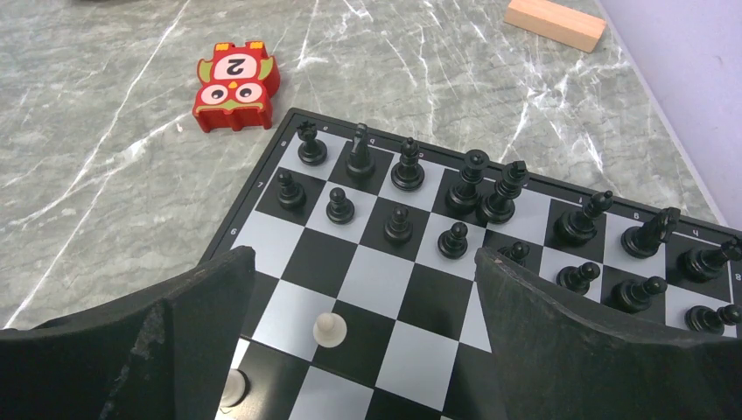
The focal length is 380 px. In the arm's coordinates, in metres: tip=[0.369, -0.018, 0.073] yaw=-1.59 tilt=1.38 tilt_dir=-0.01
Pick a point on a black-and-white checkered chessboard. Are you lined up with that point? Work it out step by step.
Black-and-white checkered chessboard: at (408, 369)
Where the gripper would land if it went straight down: (368, 293)
Error right in the picture ≈ 0.020 m
Error up in the picture ≈ -0.036 m
Picture right, in the arm's axes = (cos(yaw), sin(yaw)) = (cos(-1.59), sin(-1.59)) = (-0.019, -1.000)
Picture up, in the arm's axes = (-sin(yaw), cos(yaw)) = (1.000, -0.019)
Move = error right × picture right + error up × picture up = 0.020 × (-0.019, -1.000) + (-0.036) × (1.000, -0.019) = (-0.036, -0.019) m
Goal = tip + move = (0.369, -0.018) + (-0.036, -0.019) = (0.333, -0.037) m
Length of the move = √((-0.036)² + (-0.019)²) = 0.041 m
Lined up (within 0.02 m)? 0.041 ≥ 0.02, so no
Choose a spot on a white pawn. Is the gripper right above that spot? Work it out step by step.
White pawn: at (331, 328)
Where the gripper would land if it went straight down: (368, 293)
Error right in the picture ≈ -0.017 m
Error up in the picture ≈ -0.018 m
Picture right, in the arm's axes = (cos(yaw), sin(yaw)) = (cos(-1.59), sin(-1.59)) = (-0.019, -1.000)
Picture up, in the arm's axes = (-sin(yaw), cos(yaw)) = (1.000, -0.019)
Move = error right × picture right + error up × picture up = -0.017 × (-0.019, -1.000) + (-0.018) × (1.000, -0.019) = (-0.018, 0.017) m
Goal = tip + move = (0.369, -0.018) + (-0.018, 0.017) = (0.351, -0.001) m
Length of the move = √((-0.018)² + 0.017²) = 0.025 m
Lined up (within 0.02 m)? 0.025 ≥ 0.02, so no
